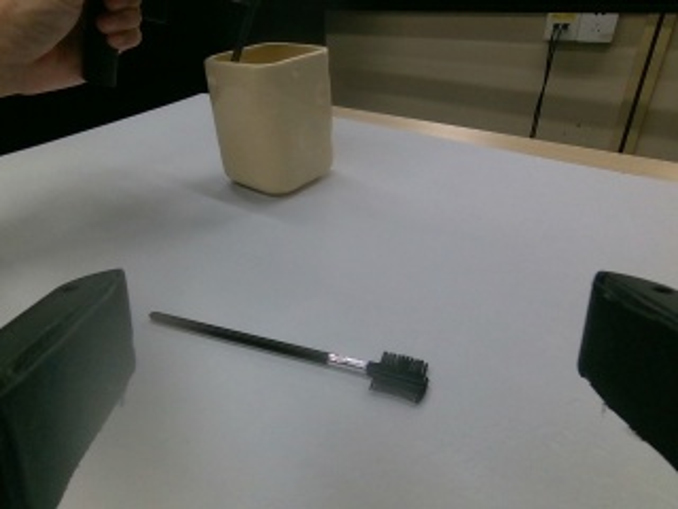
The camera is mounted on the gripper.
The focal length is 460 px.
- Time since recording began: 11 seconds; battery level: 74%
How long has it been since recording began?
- 11 seconds
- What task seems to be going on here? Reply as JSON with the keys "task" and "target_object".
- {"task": "picking up a small brush from the table, possibly to put it in the cup", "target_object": "small black brush"}
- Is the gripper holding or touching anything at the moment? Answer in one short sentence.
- No, its jaws are open and empty.
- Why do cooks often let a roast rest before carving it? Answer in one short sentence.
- Resting helps the meat keep its juices when it is cut.
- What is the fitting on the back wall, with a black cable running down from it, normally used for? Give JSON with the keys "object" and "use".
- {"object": "wall power socket", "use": "supplying electricity to plugged-in devices"}
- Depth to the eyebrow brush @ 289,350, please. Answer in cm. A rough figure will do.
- Somewhere near 24 centimetres.
